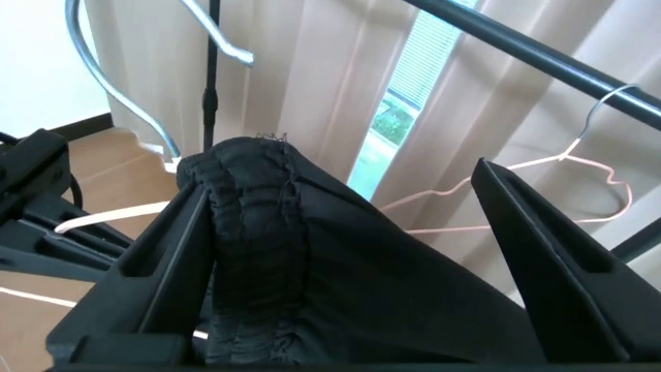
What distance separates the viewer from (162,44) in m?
1.20

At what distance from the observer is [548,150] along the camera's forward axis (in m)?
0.53

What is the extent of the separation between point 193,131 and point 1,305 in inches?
33.73

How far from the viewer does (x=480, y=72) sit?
0.57 metres

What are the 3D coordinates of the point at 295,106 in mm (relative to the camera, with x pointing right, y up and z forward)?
(-86, 219, 886)

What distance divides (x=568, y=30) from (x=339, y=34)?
0.42 metres

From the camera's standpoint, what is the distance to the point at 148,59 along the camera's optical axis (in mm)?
1310

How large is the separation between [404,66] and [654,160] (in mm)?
416

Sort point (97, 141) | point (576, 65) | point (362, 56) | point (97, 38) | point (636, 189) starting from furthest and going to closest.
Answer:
point (97, 141) > point (97, 38) > point (362, 56) > point (636, 189) > point (576, 65)

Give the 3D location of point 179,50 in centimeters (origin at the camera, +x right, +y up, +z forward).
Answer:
(-51.8, 48.3, 113.6)

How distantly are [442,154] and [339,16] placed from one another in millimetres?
361

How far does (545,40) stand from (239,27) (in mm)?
713

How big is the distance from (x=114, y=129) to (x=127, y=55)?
542mm

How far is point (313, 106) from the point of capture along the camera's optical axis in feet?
2.79

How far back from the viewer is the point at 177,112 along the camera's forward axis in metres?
1.38

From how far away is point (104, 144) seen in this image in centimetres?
168.1

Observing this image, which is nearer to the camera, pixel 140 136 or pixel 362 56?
pixel 362 56

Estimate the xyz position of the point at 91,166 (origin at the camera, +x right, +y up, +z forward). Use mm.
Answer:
(-1136, 106, 1563)

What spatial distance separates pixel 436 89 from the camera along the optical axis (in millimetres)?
621

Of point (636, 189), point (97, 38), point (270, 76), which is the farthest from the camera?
point (97, 38)

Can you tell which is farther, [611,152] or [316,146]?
[316,146]

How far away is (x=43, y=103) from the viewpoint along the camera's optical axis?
1.39 m

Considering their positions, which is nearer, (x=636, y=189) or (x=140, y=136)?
(x=636, y=189)
